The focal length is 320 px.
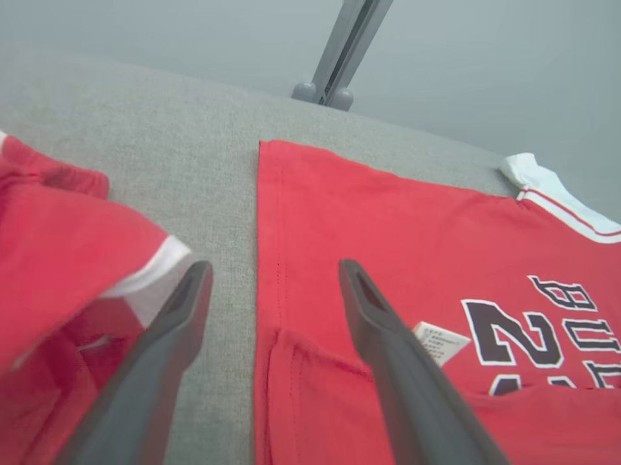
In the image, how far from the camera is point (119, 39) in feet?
1.491

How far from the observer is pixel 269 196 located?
0.720ft

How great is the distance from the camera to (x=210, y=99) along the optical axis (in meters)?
0.270

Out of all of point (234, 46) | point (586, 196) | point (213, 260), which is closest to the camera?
point (213, 260)

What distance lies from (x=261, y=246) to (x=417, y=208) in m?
0.138

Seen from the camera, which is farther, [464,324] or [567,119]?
[567,119]

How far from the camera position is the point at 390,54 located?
549 millimetres

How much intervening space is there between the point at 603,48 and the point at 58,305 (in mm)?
802

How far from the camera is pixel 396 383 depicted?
0.231ft

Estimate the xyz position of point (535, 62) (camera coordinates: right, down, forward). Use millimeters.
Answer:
(390, -295, 572)

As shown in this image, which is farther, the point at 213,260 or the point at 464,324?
the point at 464,324

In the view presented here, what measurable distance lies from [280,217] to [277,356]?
88mm

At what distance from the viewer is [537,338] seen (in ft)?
0.773

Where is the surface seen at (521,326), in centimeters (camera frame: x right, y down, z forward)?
(14.6, 6.5, 23.6)

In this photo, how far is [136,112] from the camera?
8.98 inches

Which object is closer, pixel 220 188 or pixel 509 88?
pixel 220 188

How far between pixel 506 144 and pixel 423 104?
24.0 cm

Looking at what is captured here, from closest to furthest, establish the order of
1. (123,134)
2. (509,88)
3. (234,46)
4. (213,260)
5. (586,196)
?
(213,260) < (123,134) < (586,196) < (234,46) < (509,88)

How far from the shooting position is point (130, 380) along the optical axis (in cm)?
6.1

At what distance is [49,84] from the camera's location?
0.215 metres

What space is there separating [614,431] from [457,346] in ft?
0.533

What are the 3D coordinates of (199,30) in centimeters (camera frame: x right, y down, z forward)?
(-16.8, -30.8, 46.3)

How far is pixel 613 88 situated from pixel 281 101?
0.689m
